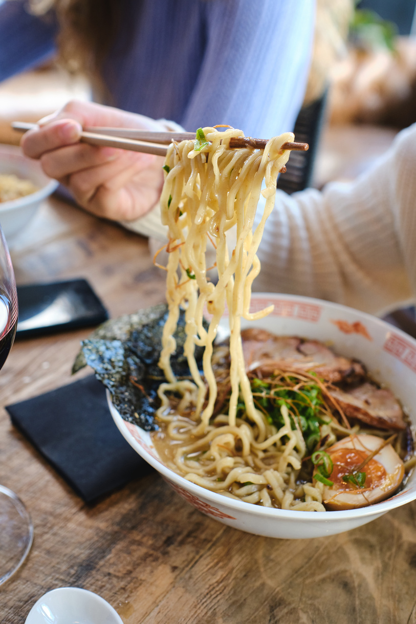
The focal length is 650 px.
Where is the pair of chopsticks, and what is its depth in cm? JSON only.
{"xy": [153, 138], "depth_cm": 41.0}
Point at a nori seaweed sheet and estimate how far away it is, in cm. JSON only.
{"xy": [134, 362], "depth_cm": 44.9}
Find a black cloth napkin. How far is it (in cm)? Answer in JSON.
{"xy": [79, 438], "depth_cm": 43.4}
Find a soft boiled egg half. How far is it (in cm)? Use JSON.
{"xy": [373, 470], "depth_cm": 38.9}
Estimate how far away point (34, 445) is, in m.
0.43
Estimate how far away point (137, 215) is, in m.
0.56
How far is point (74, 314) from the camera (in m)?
0.54
